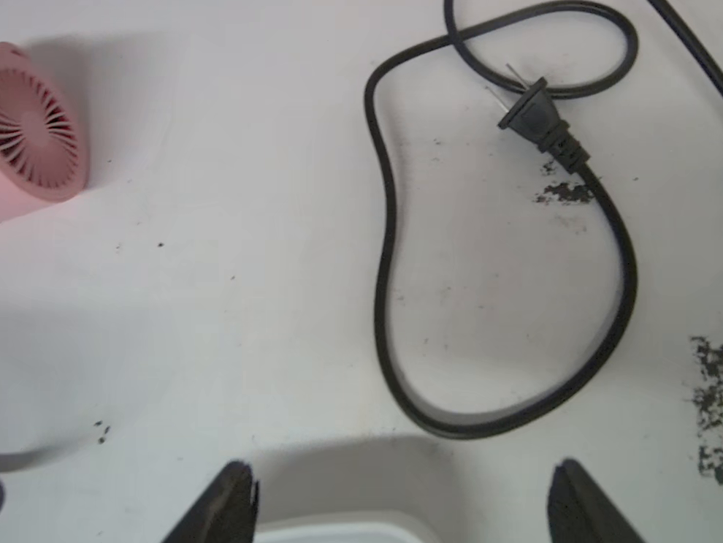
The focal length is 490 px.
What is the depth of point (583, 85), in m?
0.238
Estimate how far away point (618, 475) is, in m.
0.177
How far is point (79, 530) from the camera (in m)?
0.193
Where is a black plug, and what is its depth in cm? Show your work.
Position in the image: (534, 117)
Endpoints: (518, 99), (587, 158)
Apparent span = √((587 - 518)² + (158 - 99)²) = 91 px
Real span ≈ 3.8 cm
Depth = focal length × real span / apparent span = 490 × 3.8 / 91 = 20.5 cm
